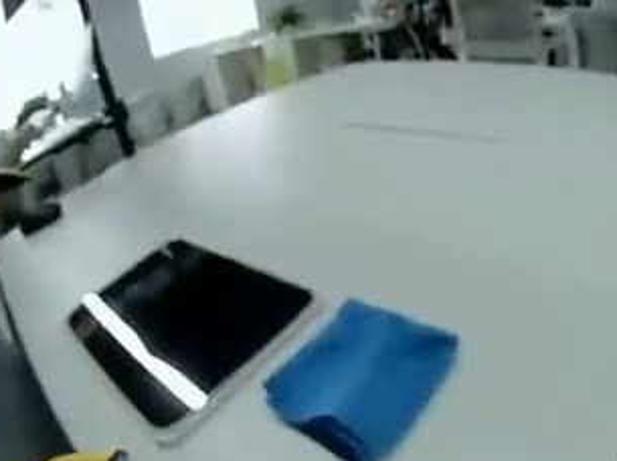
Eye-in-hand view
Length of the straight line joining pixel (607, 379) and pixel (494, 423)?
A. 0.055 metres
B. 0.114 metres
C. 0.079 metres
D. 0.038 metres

C

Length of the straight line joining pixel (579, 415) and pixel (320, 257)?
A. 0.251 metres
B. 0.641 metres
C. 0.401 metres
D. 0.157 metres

A

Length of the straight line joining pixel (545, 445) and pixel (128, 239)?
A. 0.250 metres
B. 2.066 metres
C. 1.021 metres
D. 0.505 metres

D

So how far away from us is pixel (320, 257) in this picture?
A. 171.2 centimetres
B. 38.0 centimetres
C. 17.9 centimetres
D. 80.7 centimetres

B

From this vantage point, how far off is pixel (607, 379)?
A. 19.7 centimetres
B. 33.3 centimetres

A

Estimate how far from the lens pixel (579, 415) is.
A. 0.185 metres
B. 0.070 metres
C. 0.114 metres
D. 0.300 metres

A

